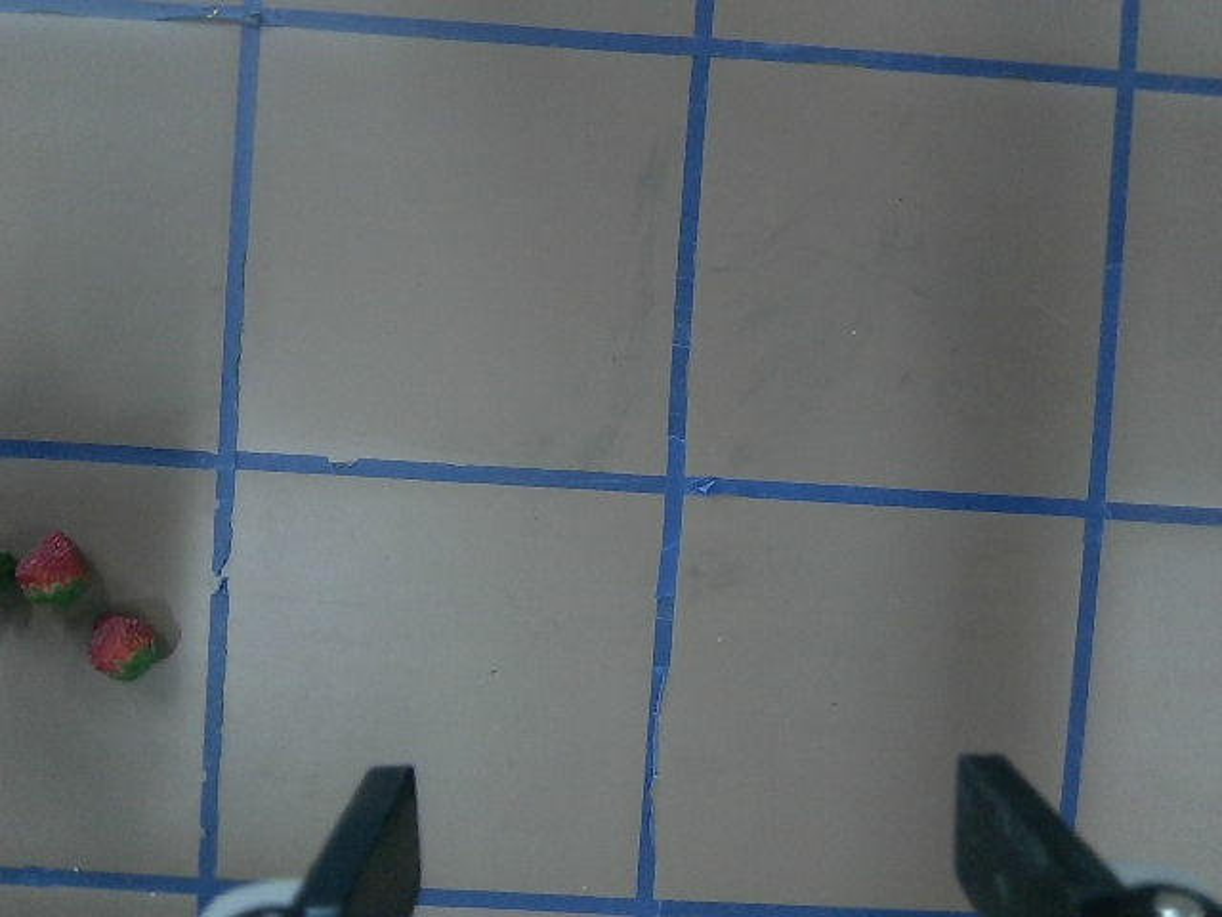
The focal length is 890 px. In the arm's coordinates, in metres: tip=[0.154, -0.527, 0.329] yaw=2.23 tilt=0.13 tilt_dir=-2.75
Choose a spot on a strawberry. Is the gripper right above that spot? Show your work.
Strawberry: pixel (52, 568)
Where the gripper would land: (622, 581)
Offset right in the picture ≈ -0.292 m
Offset up in the picture ≈ 0.016 m
Picture right, in the arm's axes = (cos(yaw), sin(yaw)) = (cos(2.23), sin(2.23)) = (-0.612, 0.790)
Picture up, in the arm's axes = (-sin(yaw), cos(yaw)) = (-0.790, -0.612)
Move = offset right × picture right + offset up × picture up = -0.292 × (-0.612, 0.790) + 0.016 × (-0.790, -0.612) = (0.166, -0.240) m
Goal = tip + move = (0.154, -0.527) + (0.166, -0.240) = (0.320, -0.767) m
Length of the move = √(0.166² + (-0.240)²) = 0.292 m
Lined up (within 0.02 m)? 0.292 ≥ 0.02, so no
